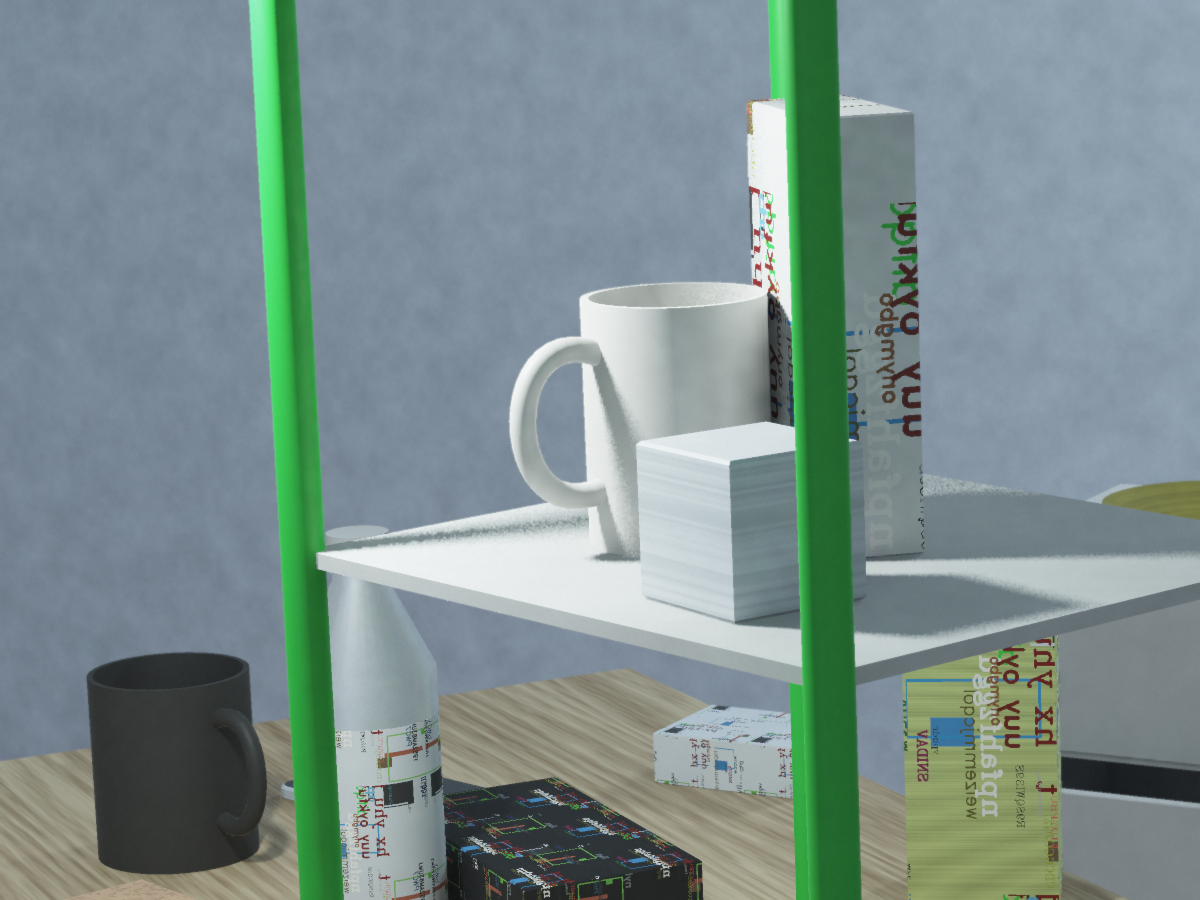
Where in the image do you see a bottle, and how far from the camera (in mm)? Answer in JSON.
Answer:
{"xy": [385, 742], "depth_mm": 1696}

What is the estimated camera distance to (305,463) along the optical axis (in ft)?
4.58

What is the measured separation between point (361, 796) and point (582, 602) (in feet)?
1.40

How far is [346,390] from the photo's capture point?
5147 millimetres

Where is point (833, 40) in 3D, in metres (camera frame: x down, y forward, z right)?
(-0.129, 1.138, 0.074)

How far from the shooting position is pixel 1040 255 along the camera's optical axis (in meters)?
4.57

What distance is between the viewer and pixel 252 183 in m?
5.17

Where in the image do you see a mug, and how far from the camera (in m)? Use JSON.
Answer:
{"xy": [646, 389], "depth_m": 1.359}

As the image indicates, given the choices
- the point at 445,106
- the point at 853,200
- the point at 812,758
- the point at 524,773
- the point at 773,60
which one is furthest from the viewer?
the point at 445,106

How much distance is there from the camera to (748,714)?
2.10 metres

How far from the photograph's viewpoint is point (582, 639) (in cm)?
501.7

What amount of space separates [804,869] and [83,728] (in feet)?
13.15

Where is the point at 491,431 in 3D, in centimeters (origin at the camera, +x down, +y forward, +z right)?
(-2.6, 503.4, -15.1)

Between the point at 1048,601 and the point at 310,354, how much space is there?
1.015 ft

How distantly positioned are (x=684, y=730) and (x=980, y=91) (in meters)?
2.61

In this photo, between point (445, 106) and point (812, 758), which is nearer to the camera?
point (812, 758)

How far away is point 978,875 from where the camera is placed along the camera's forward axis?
179.8 centimetres

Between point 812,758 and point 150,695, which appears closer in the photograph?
point 812,758

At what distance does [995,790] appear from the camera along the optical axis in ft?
5.87
